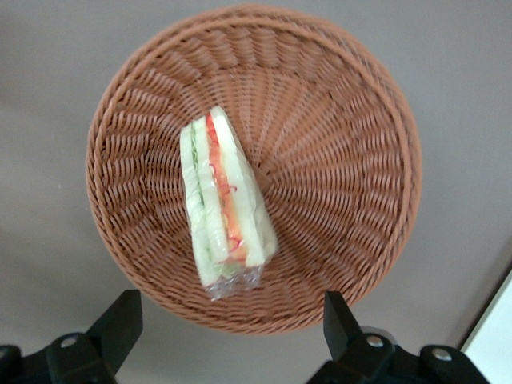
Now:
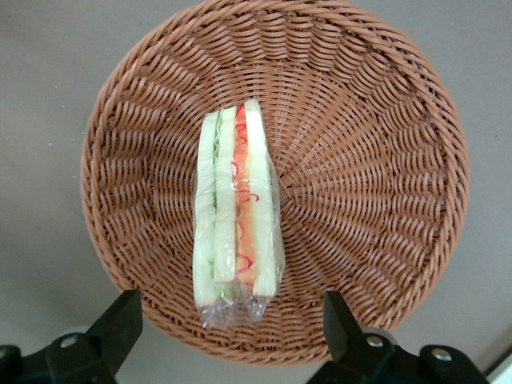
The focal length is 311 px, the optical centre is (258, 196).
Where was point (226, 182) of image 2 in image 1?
[207, 182]
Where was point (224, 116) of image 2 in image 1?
[196, 126]
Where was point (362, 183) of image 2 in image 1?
[331, 156]
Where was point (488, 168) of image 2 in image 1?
[441, 115]
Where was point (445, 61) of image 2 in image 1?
[377, 30]
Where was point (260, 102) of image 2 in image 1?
[225, 107]
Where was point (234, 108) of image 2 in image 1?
[204, 117]
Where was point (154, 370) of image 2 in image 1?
[195, 361]
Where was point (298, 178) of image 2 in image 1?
[273, 164]
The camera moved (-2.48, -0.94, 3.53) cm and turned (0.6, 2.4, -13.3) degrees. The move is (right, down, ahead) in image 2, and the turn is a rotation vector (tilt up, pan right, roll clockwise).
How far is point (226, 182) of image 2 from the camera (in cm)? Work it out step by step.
Match in image 1: (207, 182)
Lens distortion: small
With the camera's turn undone = (207, 182) rotated by (-0.6, -2.4, 13.3) degrees = (198, 172)
Disparity in x = 198 - 226 = -28 px
Pixels from centre = 198 - 258 = -60 px
Depth = (focal length × move right - pixels from centre × move ahead) / disparity = (311 × (-2.48) - (-60) × 3.53) / (-28) = (-771.28 - (-211.8)) / (-28) = -559.48 / (-28) = 20.0 cm
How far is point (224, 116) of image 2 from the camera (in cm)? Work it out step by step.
Match in image 1: (196, 126)
Lens distortion: small
With the camera's turn undone = (196, 126) rotated by (-0.6, -2.4, 13.3) degrees = (200, 115)
Disparity in x = 200 - 224 = -24 px
Pixels from centre = 200 - 258 = -58 px
Depth = (focal length × move right - pixels from centre × move ahead) / disparity = (311 × (-2.48) - (-58) × 3.53) / (-24) = (-771.28 - (-204.74)) / (-24) = -566.54 / (-24) = 23.6 cm
